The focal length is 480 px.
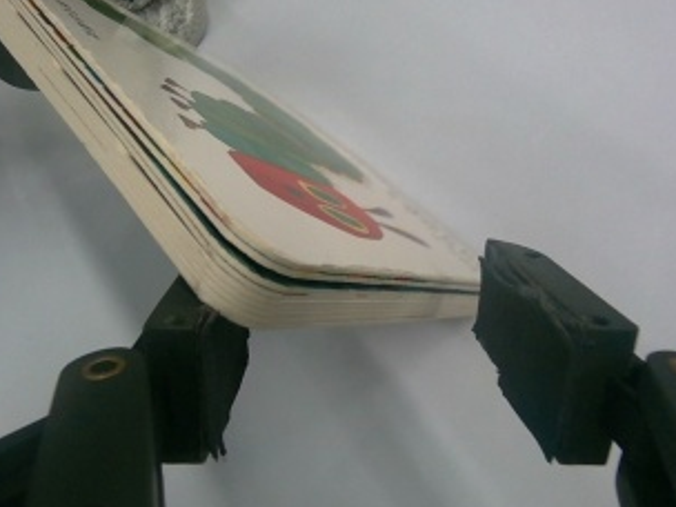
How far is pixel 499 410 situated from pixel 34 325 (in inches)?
7.46

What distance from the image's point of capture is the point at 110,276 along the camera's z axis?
210 millimetres

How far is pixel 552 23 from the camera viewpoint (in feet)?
0.811

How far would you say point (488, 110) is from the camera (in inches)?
8.79

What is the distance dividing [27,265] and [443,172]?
0.196 meters

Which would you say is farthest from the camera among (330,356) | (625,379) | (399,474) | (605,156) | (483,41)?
(483,41)

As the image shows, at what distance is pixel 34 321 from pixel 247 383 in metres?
0.105

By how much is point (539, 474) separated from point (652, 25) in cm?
21.7

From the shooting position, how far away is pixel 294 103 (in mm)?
248

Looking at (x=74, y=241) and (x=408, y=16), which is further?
(x=408, y=16)

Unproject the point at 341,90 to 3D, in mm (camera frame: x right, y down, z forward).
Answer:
(1, -84, 247)

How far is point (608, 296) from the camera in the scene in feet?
0.560

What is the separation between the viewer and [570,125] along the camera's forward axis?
0.693 ft

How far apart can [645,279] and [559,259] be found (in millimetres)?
28

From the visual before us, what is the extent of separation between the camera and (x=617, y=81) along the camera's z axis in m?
0.220

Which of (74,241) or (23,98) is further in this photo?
(23,98)

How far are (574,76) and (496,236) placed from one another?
9.7cm

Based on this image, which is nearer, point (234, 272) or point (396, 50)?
point (234, 272)

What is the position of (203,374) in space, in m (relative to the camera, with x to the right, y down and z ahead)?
(-0.020, 0.018, 0.070)

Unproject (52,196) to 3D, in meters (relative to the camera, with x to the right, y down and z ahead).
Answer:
(-0.148, -0.029, 0.243)

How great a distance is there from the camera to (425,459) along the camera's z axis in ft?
0.501

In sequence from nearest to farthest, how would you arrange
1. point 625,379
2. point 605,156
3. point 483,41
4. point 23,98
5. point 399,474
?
point 625,379, point 399,474, point 605,156, point 483,41, point 23,98

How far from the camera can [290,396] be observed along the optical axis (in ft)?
0.555
